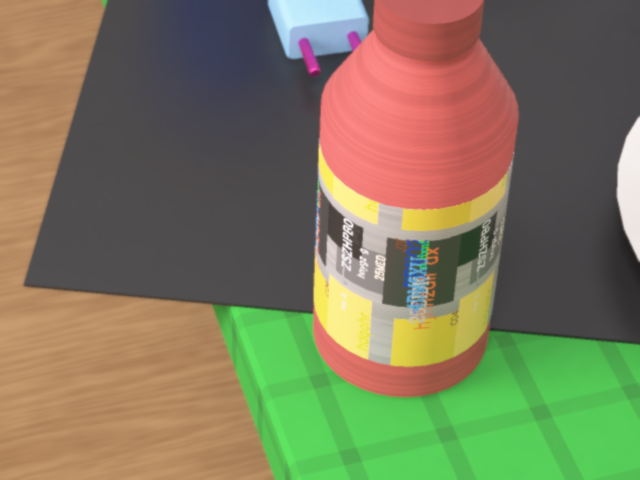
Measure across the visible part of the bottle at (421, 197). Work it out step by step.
Actual size ≈ 5.6 cm
Edge pixels: (318, 194), (506, 201)
Size in pixels = sqrt((506 - 318)^2 + (201 - 194)^2) = 188 px
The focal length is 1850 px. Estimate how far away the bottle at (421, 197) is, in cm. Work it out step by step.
Depth = focal length * actual size / size in pixels = 1850 * 5.6 / 188 = 55.1 cm
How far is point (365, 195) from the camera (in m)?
0.530
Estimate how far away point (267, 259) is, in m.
0.627
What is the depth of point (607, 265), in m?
0.630
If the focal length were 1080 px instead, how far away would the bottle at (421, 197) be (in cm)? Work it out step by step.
Depth = focal length * actual size / size in pixels = 1080 * 5.6 / 188 = 32.2 cm
